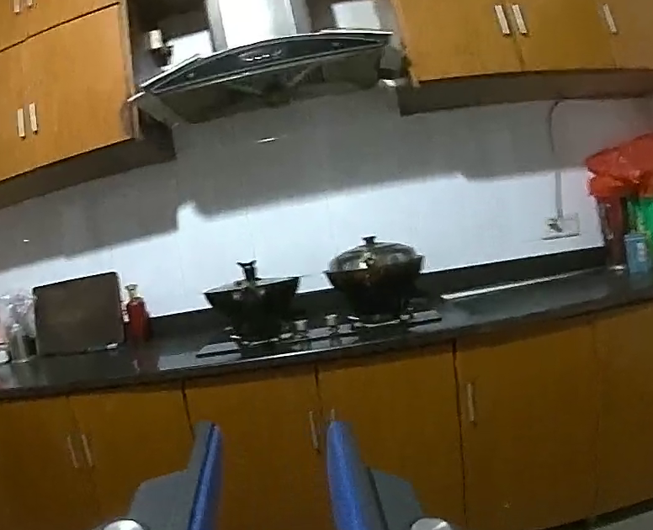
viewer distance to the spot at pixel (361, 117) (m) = 1.93
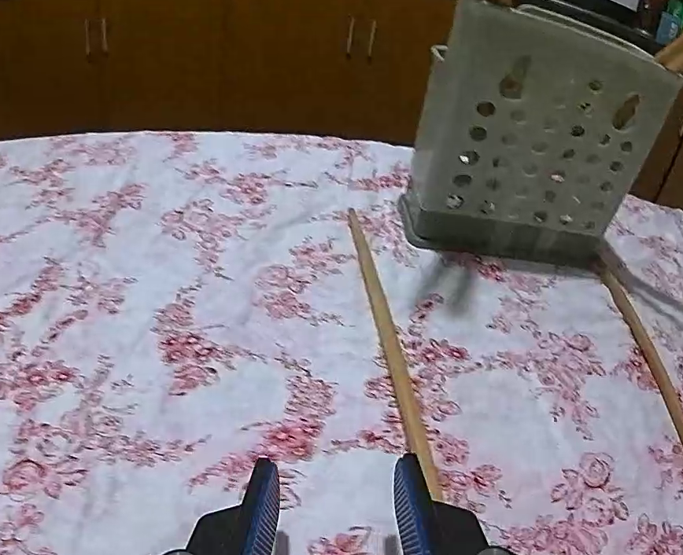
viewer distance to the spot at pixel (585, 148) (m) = 0.24
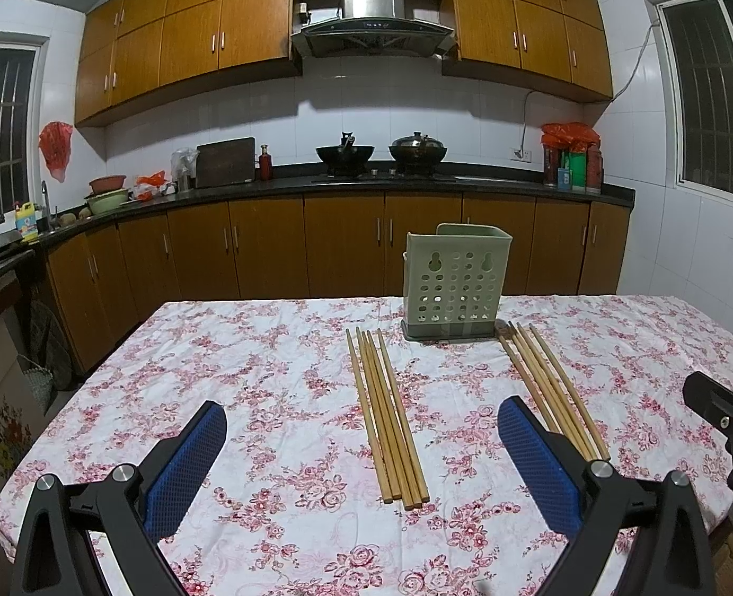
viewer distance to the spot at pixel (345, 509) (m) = 0.20
